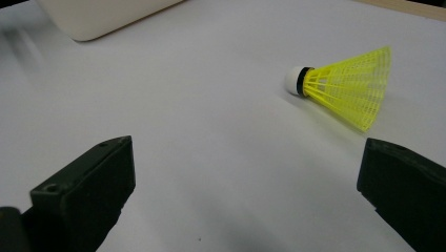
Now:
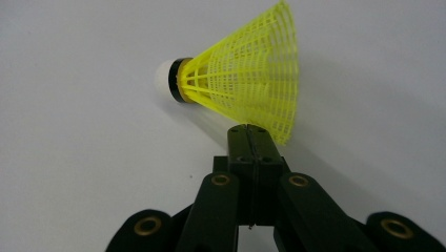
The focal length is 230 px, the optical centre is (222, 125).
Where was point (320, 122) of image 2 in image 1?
[398, 95]
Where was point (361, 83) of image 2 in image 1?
[419, 79]
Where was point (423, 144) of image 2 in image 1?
out of view
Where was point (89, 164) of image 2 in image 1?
[245, 111]
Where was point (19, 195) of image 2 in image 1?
[197, 126]
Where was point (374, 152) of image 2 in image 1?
[439, 110]
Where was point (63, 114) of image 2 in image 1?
[220, 87]
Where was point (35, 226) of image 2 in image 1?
[213, 141]
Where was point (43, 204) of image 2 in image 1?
[216, 130]
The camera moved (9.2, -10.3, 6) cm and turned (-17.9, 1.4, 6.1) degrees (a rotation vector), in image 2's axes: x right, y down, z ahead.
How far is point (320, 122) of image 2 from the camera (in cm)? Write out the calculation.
In image 1: (398, 95)
Lens distortion: small
With the camera's turn undone = (398, 95) rotated by (17.9, -1.4, -6.1) degrees = (399, -3)
Shift in y = -3 - 122 = -125 px
Pixels from centre = -3 - 125 = -128 px
Depth = (focal length * move down - pixels from centre * move ahead) / shift = (230 * (-10.3) - (-128) * 6) / (-125) = (-2369 - (-768)) / (-125) = -1601 / (-125) = 12.8 cm
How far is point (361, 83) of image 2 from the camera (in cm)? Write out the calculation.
In image 1: (419, 79)
Lens distortion: small
With the camera's turn undone = (419, 79) rotated by (17.9, -1.4, -6.1) degrees = (425, -26)
Shift in y = -26 - 83 = -109 px
Pixels from centre = -26 - 125 = -151 px
Depth = (focal length * move down - pixels from centre * move ahead) / shift = (230 * (-10.3) - (-151) * 6) / (-109) = (-2369 - (-906)) / (-109) = -1463 / (-109) = 13.4 cm
